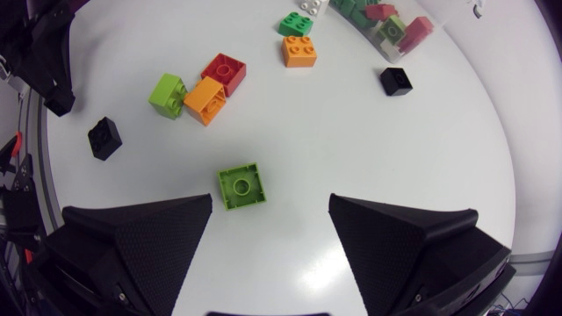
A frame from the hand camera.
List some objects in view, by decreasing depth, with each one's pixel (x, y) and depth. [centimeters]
green toy brick: [358, 17]; 22.3 cm
white toy brick: [393, 54]; 21.6 cm
green toy brick: [295, 25]; 20.4 cm
black toy brick: [394, 82]; 19.6 cm
orange toy brick: [298, 52]; 18.8 cm
green toy brick: [393, 29]; 18.8 cm
red toy brick: [380, 12]; 18.6 cm
clear plastic container: [395, 28]; 18.5 cm
red toy brick: [225, 69]; 17.8 cm
green toy brick: [241, 186]; 15.7 cm
orange toy brick: [207, 97]; 15.4 cm
red toy brick: [421, 27]; 15.1 cm
lime green toy brick: [167, 97]; 15.0 cm

